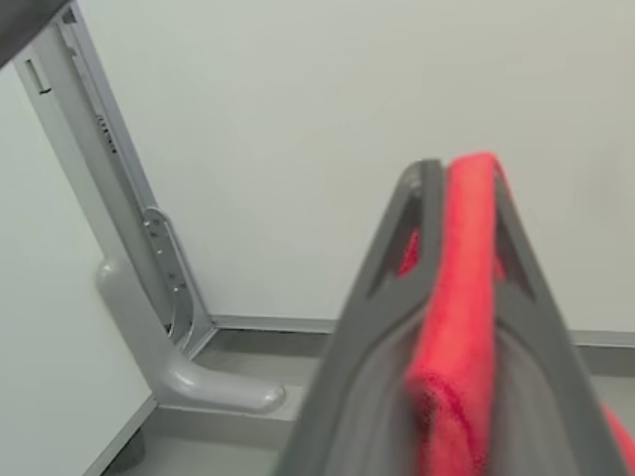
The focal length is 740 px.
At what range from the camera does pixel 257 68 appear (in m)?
0.75

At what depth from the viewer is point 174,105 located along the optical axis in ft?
2.68

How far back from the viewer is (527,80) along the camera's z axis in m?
0.63

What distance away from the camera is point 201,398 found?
2.768 feet

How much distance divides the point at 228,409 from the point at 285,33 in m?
0.40

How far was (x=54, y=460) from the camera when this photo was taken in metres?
0.77

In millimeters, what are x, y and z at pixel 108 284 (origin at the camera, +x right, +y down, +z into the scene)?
(-208, 44, 800)

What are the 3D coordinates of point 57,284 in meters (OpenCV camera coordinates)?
(-0.245, 0.041, 0.761)

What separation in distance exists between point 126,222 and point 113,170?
2.63 inches

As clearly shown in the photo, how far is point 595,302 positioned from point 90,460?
52.7cm

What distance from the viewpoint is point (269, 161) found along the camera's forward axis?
0.81m

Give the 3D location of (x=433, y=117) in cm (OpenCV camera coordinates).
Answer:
(11.1, -11.4, 69.1)

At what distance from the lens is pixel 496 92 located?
0.65m

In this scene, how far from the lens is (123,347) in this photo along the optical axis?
83.6 cm

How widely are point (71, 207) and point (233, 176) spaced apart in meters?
0.17

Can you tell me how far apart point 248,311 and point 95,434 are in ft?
0.73

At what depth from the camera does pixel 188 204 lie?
0.90 metres
